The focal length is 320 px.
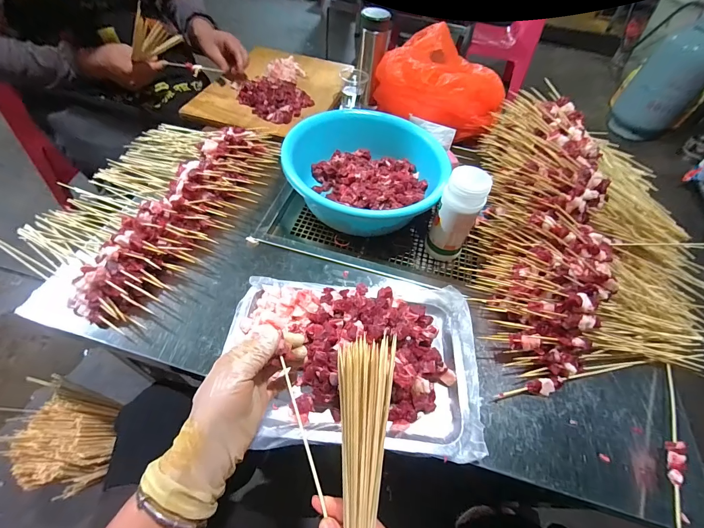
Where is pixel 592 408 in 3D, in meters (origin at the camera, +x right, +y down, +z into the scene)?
(0.313, 0.188, 0.415)

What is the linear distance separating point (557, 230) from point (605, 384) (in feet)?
0.724

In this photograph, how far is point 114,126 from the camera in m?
0.766

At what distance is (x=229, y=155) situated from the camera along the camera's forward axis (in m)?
0.601

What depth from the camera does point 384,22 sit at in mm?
699

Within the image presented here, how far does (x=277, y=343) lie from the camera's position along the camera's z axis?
0.312 meters

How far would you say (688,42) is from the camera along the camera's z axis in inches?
61.07

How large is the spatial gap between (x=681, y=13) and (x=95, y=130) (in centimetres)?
268.4

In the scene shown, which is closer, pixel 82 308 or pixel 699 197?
pixel 82 308

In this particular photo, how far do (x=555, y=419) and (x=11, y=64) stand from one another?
1.206m

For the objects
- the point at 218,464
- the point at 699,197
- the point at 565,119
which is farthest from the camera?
the point at 699,197

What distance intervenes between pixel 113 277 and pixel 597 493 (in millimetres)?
654

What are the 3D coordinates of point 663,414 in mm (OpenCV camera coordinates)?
(409, 198, 419)

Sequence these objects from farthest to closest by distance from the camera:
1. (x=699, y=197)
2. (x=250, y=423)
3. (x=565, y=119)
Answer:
(x=699, y=197) → (x=565, y=119) → (x=250, y=423)

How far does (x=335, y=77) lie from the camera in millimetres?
871

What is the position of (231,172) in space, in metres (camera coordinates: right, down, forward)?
(-0.227, -0.173, 0.601)

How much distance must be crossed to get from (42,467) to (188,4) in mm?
1121

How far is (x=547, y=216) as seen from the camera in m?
0.459

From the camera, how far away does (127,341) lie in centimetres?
42.0

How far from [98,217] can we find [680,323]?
925 mm

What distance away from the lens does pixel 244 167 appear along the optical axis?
0.622m

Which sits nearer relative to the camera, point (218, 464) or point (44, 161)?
point (218, 464)
